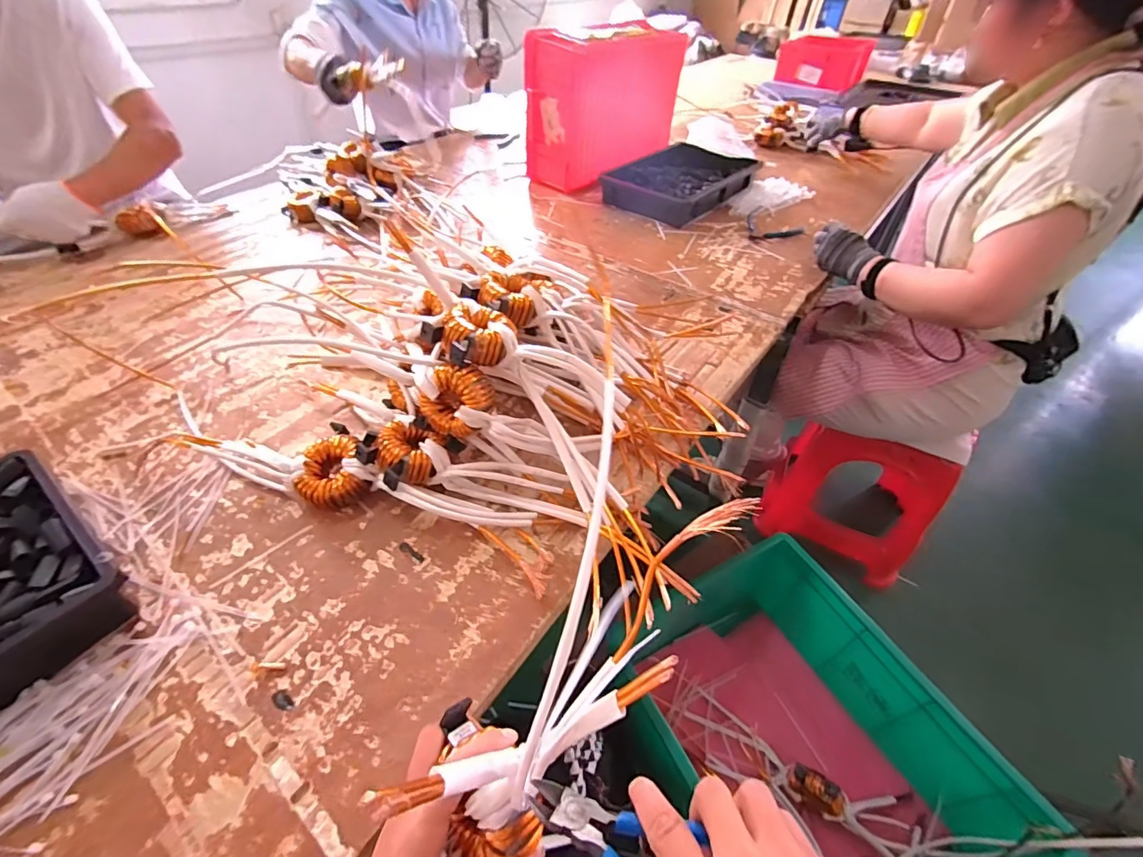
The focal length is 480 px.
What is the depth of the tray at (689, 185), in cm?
116.4
